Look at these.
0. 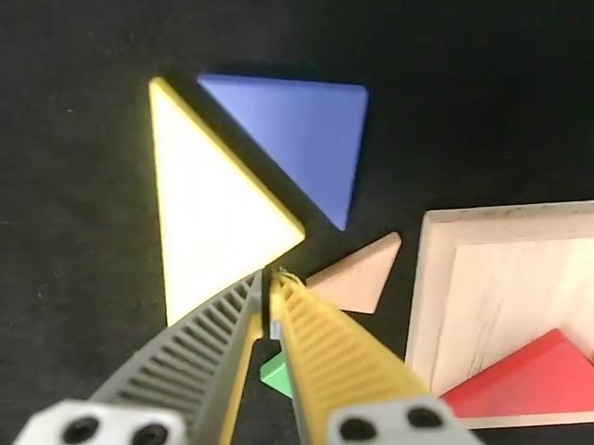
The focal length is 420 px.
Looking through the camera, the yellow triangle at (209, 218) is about 13.9cm away.
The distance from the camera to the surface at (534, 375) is 17.9cm.
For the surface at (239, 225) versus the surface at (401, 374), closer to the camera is the surface at (401, 374).
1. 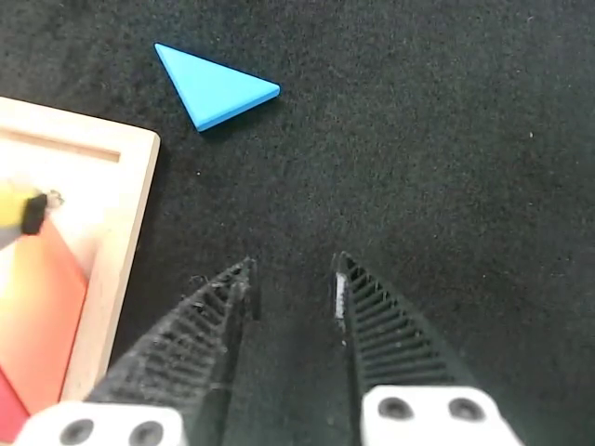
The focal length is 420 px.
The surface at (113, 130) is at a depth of 15.2cm.
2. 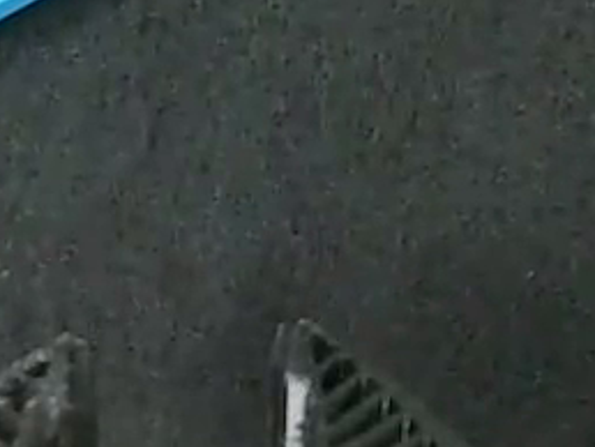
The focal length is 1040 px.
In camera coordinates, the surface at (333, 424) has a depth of 11.6cm.
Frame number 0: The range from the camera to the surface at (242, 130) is 13.0cm.
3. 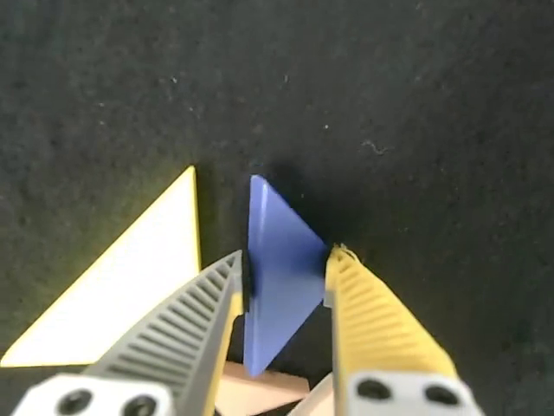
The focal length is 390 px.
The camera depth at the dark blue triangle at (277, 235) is 11.2cm.
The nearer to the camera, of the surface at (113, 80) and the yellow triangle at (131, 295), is the surface at (113, 80).
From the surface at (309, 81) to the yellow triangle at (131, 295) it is 8.4cm.
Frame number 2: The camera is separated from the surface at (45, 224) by 15.8cm.
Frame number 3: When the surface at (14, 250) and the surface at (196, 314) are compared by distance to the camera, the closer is the surface at (196, 314).
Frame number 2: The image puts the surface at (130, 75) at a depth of 16.3cm.
